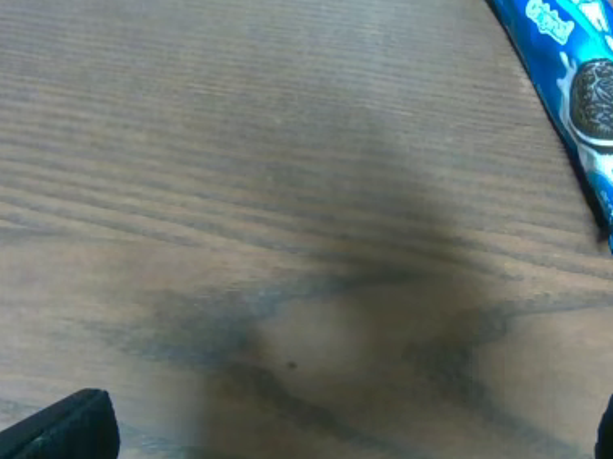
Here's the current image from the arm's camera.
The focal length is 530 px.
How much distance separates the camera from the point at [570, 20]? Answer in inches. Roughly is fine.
Roughly 8 in.
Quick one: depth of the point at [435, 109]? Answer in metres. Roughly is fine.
It's 0.24 m away.
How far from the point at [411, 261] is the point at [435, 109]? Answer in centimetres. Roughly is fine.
About 8 cm.
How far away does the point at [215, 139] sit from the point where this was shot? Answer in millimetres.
Approximately 236 mm.
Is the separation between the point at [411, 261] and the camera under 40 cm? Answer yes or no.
yes
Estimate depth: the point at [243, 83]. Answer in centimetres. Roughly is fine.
25 cm, roughly.
